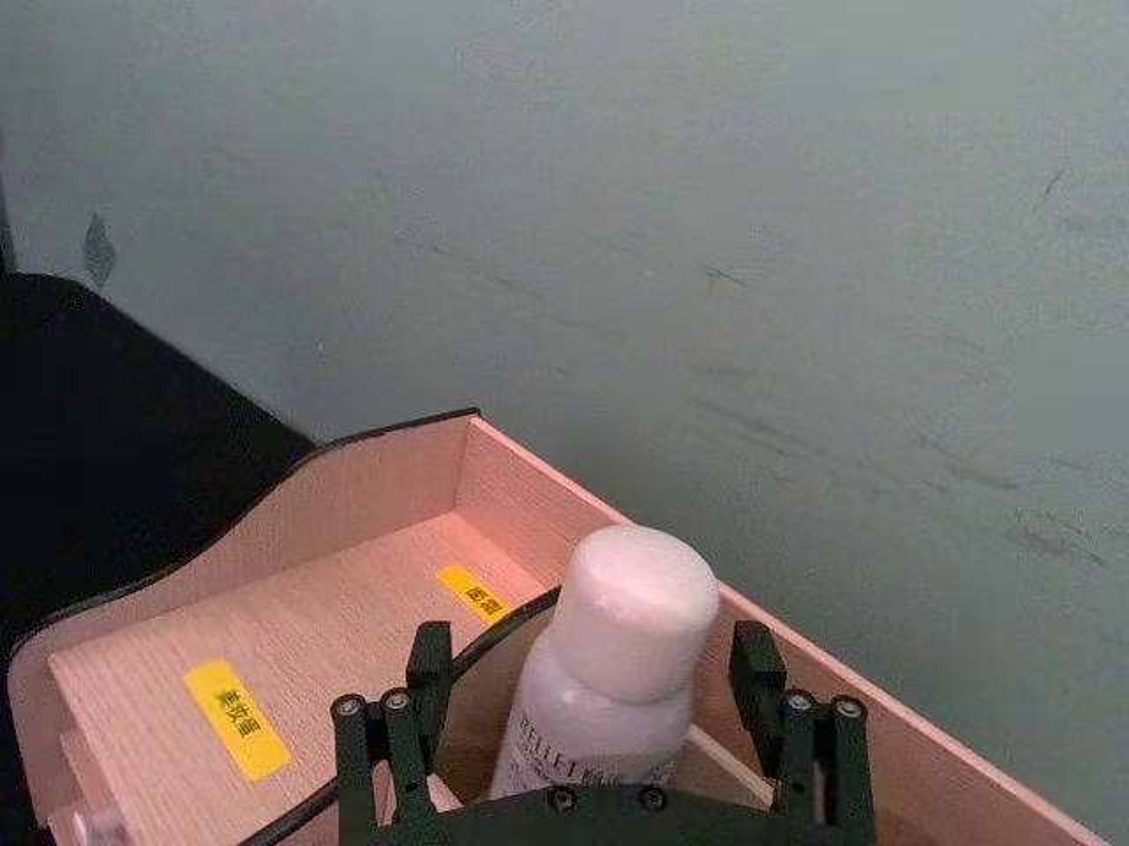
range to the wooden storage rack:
28 centimetres
